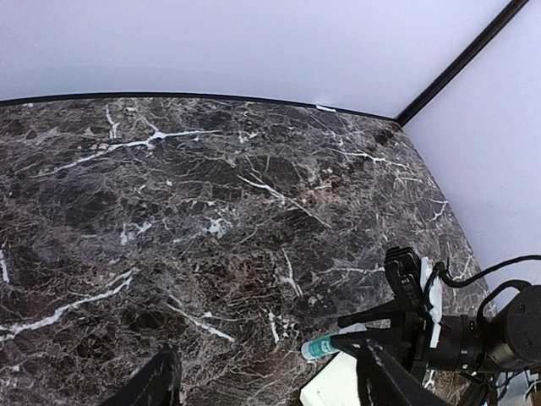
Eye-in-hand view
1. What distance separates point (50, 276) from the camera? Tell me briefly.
24.1 cm or so.
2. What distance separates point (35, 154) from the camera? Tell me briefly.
29.2 cm or so.
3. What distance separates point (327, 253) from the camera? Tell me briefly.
42.6 cm or so.
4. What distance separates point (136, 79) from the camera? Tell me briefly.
41.3 cm or so.
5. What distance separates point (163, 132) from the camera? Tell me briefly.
40.3 cm or so.
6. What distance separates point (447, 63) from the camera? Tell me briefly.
69.0 cm or so.
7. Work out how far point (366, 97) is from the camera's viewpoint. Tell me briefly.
71.8 cm.
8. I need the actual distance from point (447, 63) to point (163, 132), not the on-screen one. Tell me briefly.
Just about 83.0 cm.
